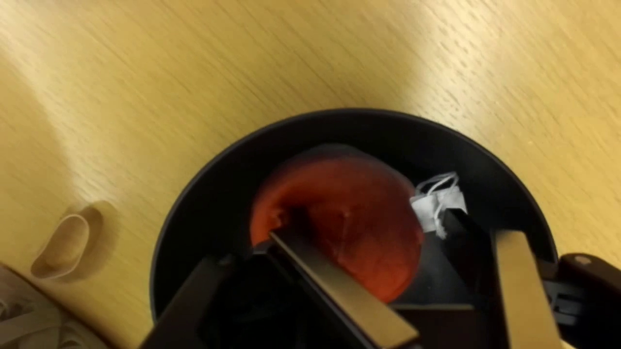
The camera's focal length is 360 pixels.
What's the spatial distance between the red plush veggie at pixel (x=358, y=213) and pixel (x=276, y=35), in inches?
A straight line from the red plush veggie at pixel (x=358, y=213) to pixel (x=276, y=35) would be 4.1 inches long.
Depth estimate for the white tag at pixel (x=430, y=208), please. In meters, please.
Along the camera's viewing axis, the white tag at pixel (x=430, y=208) is 0.150 meters out.
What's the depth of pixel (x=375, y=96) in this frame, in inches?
From the viewpoint of this photo, pixel (x=375, y=96) is 7.4 inches away.
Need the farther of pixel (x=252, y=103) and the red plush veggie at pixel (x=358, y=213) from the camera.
Between pixel (x=252, y=103) and the red plush veggie at pixel (x=358, y=213), the object deeper in the scene is pixel (x=252, y=103).
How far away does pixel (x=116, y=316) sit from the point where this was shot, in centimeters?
The depth of pixel (x=116, y=316) is 23.9 centimeters.
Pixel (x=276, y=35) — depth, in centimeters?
The z-distance from the camera to pixel (x=276, y=35) is 18.2 centimeters.
